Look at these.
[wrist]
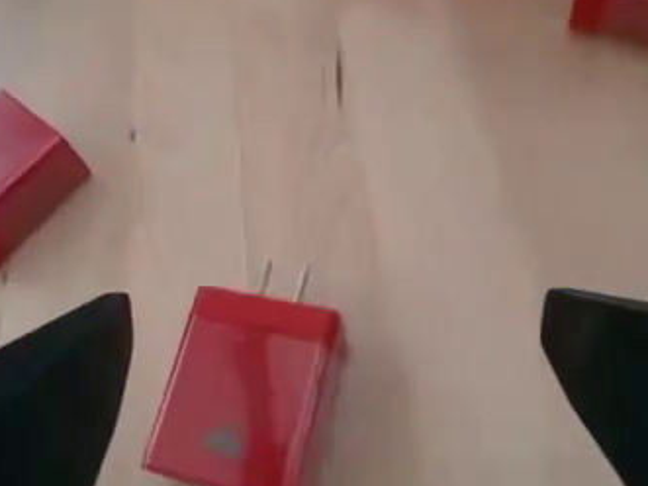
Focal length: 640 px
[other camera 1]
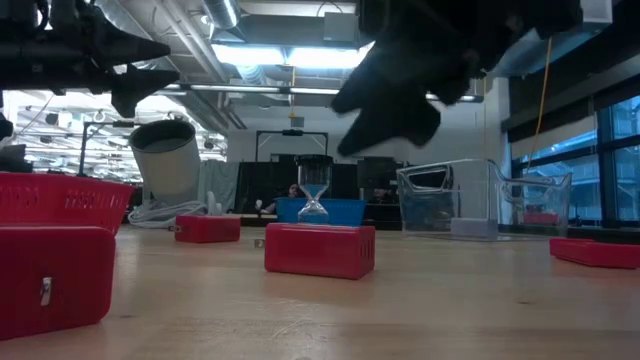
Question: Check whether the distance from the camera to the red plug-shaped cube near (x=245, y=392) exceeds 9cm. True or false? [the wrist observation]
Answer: true

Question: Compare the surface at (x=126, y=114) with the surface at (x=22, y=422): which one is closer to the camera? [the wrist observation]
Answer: the surface at (x=22, y=422)

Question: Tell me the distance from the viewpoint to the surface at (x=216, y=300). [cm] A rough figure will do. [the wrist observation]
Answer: approximately 19cm

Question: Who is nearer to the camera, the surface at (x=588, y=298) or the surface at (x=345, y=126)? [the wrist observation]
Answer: the surface at (x=588, y=298)

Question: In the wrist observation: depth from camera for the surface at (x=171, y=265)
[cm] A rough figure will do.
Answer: approximately 23cm

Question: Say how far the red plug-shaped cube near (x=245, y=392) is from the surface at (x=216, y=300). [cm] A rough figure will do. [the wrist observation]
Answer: approximately 3cm

